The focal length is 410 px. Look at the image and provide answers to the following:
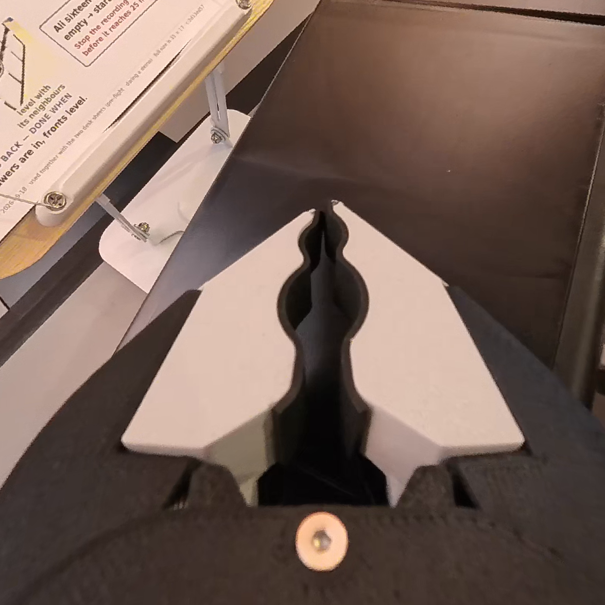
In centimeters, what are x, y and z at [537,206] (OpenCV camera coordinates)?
(8.6, -3.6, 14.4)

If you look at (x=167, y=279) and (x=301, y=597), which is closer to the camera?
(x=301, y=597)

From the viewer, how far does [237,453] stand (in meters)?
0.070

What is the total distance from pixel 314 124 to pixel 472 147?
7.0 cm

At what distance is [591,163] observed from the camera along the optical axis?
5.64 inches

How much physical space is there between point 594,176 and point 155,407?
0.526ft

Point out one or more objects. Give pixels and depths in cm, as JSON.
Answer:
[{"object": "cabinet", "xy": [446, 122], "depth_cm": 16.3}]

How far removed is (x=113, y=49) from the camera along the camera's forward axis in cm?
26.4

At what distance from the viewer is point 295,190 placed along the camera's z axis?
17.1 cm

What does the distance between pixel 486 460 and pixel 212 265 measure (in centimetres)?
12.8

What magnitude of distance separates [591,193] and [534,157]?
2.4 cm

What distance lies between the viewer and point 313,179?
0.559 ft

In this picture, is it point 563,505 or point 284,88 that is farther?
point 284,88

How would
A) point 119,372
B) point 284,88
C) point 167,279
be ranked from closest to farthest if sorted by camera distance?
1. point 119,372
2. point 167,279
3. point 284,88

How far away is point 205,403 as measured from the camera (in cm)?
7.3

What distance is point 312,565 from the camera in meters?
0.054

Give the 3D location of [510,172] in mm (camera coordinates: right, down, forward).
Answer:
(80, -51, 150)

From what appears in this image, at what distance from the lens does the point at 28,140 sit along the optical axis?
254 millimetres
